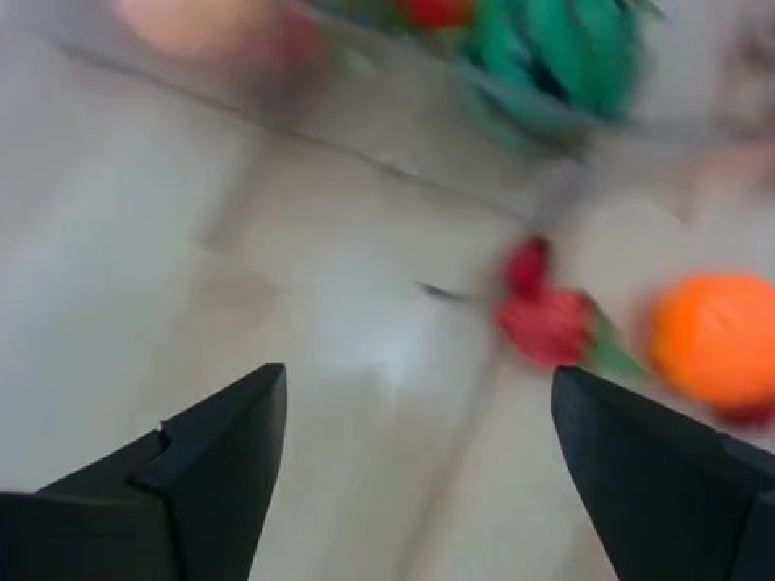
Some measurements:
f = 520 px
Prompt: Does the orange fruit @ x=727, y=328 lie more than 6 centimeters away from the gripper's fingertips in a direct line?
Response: Yep

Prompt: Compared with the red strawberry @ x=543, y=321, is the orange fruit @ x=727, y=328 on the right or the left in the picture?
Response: Right

